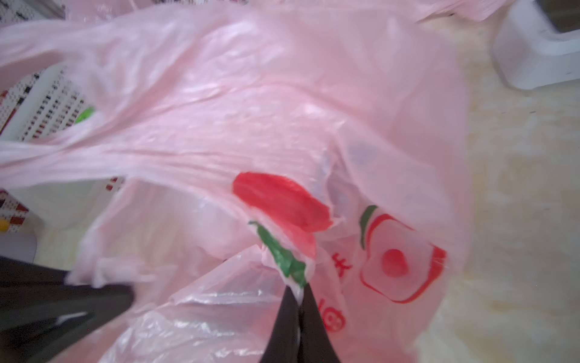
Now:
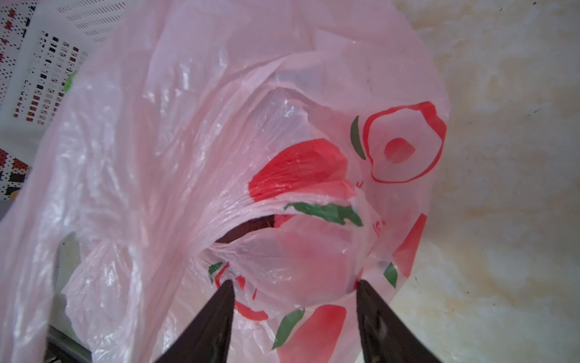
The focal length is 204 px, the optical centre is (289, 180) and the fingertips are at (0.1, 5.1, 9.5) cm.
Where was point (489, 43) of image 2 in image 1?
[496, 140]
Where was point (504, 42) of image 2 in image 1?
[510, 141]
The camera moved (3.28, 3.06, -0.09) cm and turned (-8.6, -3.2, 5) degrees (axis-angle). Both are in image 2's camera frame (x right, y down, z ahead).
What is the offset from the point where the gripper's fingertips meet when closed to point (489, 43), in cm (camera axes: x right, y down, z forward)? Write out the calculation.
In image 1: (496, 140)
Lens distortion: small, but non-square pixels can throw off triangulation
Estimated depth ≈ 18.6 cm
Right of the camera ≈ 18.3 cm
Down from the camera ≈ -11.7 cm
From the fingertips = (right, down, depth) - fingertips = (18.3, -11.7, 18.6) - (0.1, 5.1, 9.5) = (18.2, -16.8, 9.1) cm
Would the fingertips close on that exact spot? no
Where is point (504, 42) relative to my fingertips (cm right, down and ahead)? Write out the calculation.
In image 1: (510, 141)
Lens distortion: small, but non-square pixels can throw off triangulation
Estimated depth ≈ 18.1 cm
Right of the camera ≈ 19.2 cm
Down from the camera ≈ -11.5 cm
From the fingertips = (right, down, depth) - fingertips = (19.2, -11.5, 18.1) - (0.1, 5.1, 9.5) = (19.1, -16.6, 8.6) cm
Would the fingertips close on that exact spot? no
